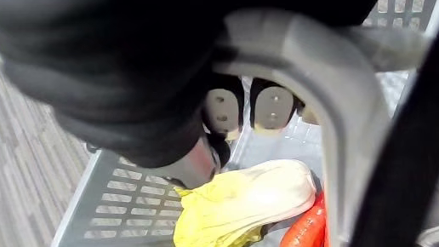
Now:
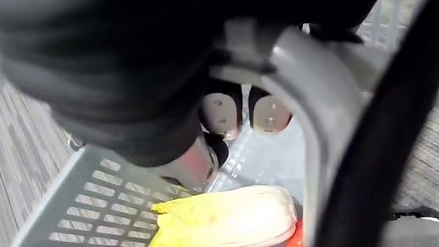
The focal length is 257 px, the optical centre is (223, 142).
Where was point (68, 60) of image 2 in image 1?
on the gripper
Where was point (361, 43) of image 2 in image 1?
on the gripper
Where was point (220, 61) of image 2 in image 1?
on the gripper
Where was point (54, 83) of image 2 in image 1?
on the gripper
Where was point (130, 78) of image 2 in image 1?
on the gripper
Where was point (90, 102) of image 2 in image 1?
on the gripper
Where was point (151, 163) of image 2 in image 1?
on the gripper
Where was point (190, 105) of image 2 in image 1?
on the gripper
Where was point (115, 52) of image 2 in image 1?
on the gripper
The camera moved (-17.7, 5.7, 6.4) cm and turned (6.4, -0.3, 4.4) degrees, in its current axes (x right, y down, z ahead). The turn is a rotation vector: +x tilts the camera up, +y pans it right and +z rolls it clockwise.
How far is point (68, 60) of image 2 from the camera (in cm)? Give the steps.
Match in image 1: it moves with the camera, so can't triangulate
Depth ≈ 5.2 cm
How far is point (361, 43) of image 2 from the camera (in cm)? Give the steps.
Match in image 1: it moves with the camera, so can't triangulate
Depth ≈ 6.8 cm
